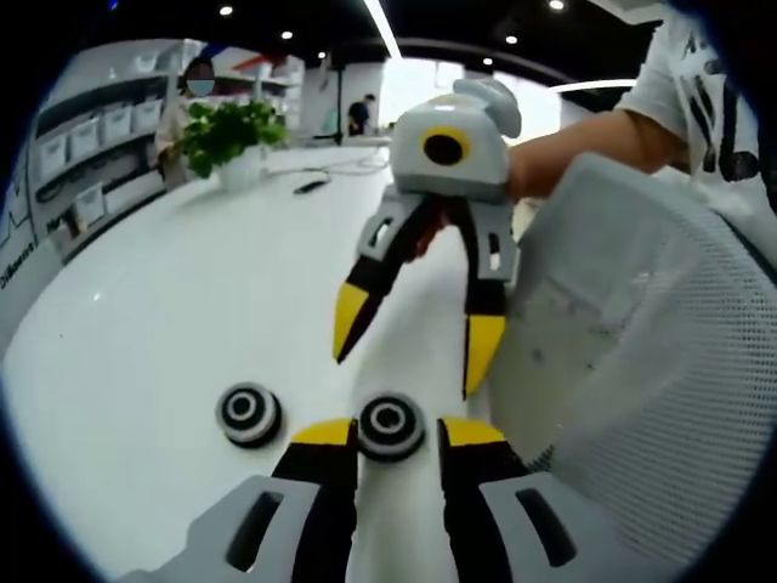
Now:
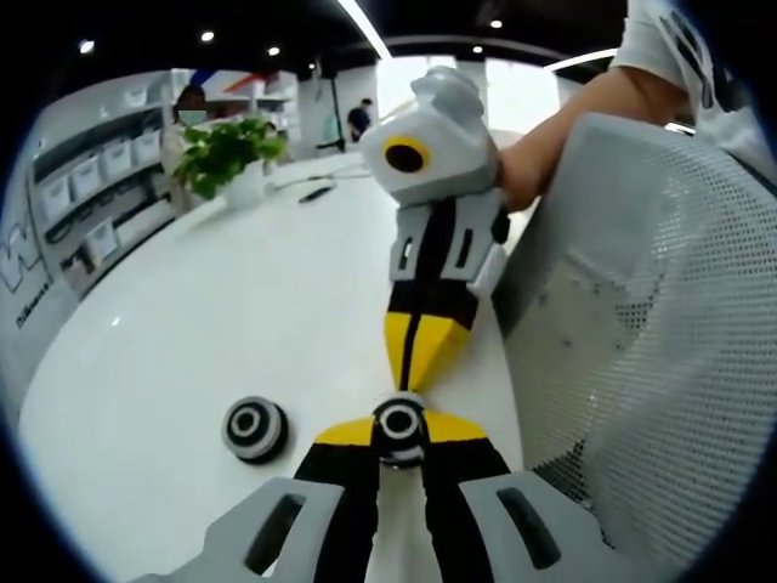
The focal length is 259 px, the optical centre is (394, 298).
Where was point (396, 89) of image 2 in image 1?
[403, 89]
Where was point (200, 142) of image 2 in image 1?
[203, 119]
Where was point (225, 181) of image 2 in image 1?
[222, 161]
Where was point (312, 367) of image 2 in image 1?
[304, 358]
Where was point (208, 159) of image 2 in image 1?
[207, 137]
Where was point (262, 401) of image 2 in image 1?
[258, 387]
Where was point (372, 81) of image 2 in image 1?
[378, 78]
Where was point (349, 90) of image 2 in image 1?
[354, 84]
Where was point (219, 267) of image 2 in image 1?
[210, 249]
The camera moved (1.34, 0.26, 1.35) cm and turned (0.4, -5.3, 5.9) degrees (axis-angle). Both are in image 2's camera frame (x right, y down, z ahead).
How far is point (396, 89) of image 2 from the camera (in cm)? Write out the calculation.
Same point in image 1: (403, 89)
Lens distortion: too large to triangulate
Depth by eye: about 354.8 cm
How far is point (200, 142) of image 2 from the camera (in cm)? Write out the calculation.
Same point in image 1: (203, 119)
Lens distortion: too large to triangulate
Depth by eye: about 48.8 cm
